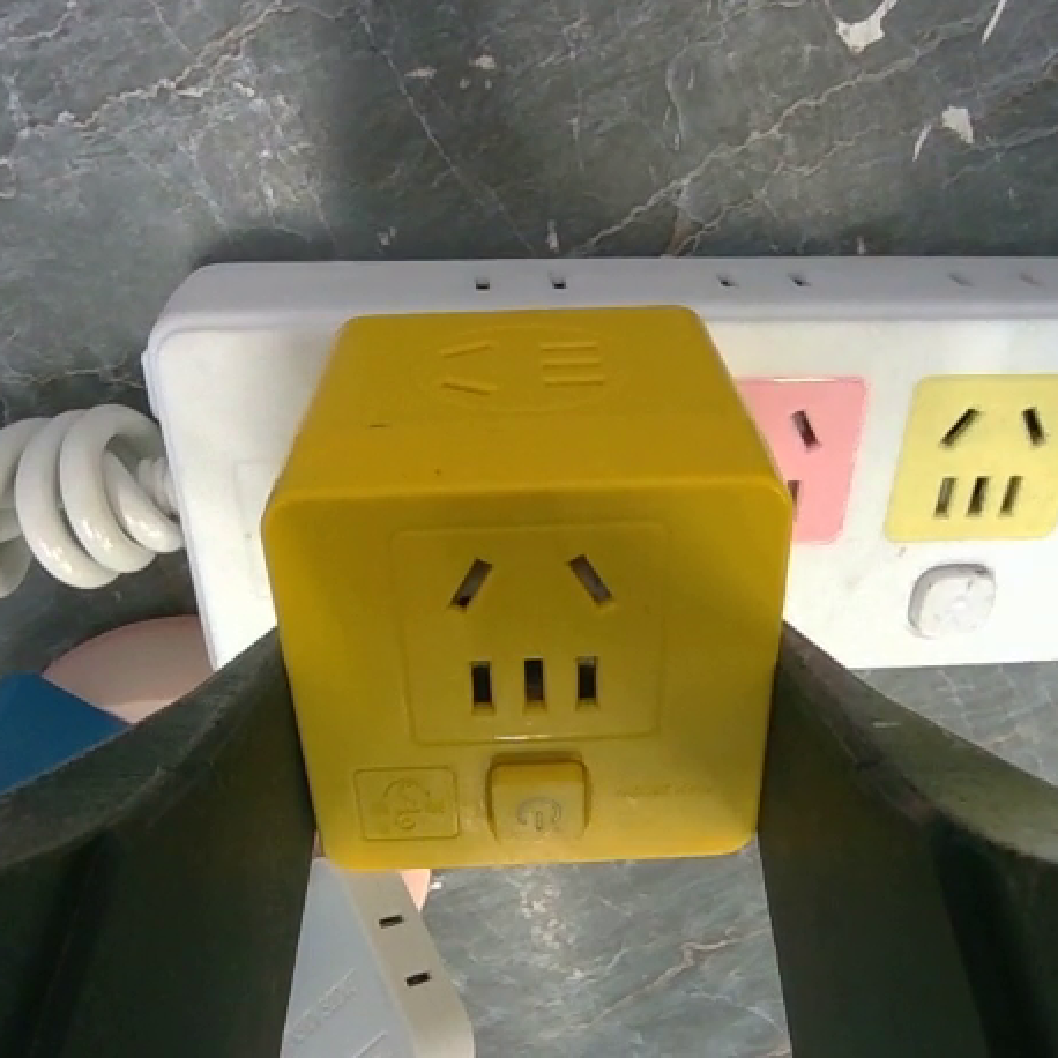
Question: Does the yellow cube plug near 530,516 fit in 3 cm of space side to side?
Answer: No.

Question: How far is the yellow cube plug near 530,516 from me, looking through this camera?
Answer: About 10.6 cm.

